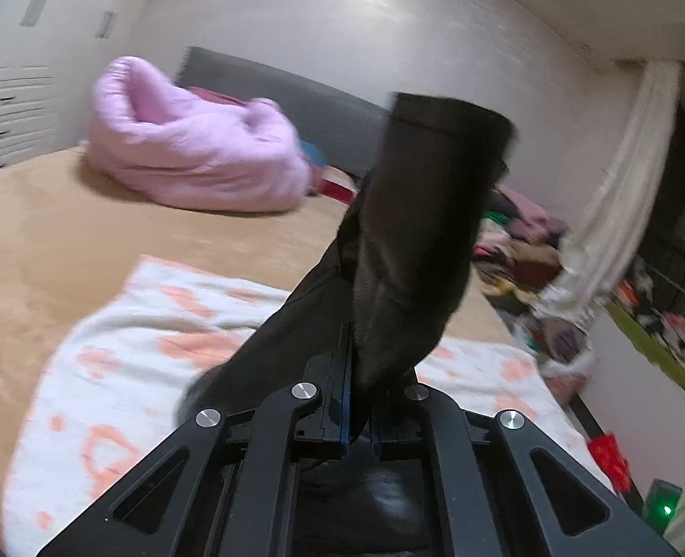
Input: Depth check: is the spot at (x=331, y=221) in front of the spot at (x=518, y=64) from the camera's point of view? Yes or no?
Output: Yes.
Input: Figure out whether the spot at (x=619, y=275) or the spot at (x=435, y=354) is nearer the camera.
Output: The spot at (x=435, y=354).
Input: With the spot at (x=238, y=330) as zero, what's the depth of the spot at (x=519, y=155) (m)?
Output: 1.59 m.
Input: How far is it from the spot at (x=435, y=354) over to the spot at (x=238, y=330) (m)?
Output: 0.46 m.
Input: Distance of the spot at (x=303, y=429) from the lens (m)?
Output: 0.07 m.
Input: What distance separates the spot at (x=518, y=64) from the spot at (x=619, y=275) (m)?
Output: 1.83 m.
